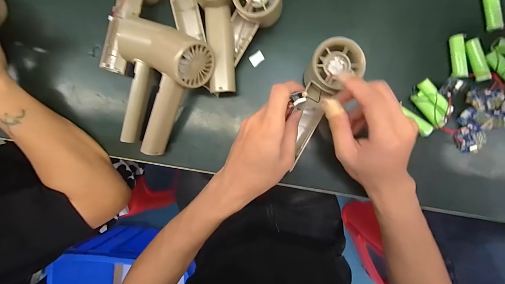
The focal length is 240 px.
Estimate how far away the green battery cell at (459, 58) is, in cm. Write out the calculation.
Opposite edges: (456, 34), (460, 77)
True size ≈ 5.4 cm
Size in pixels = √((460 - 456)² + (77 - 34)²) = 43 px
Distance from the camera = focal length · true size / size in pixels = 240 · 5.4 / 43 = 30.1 cm
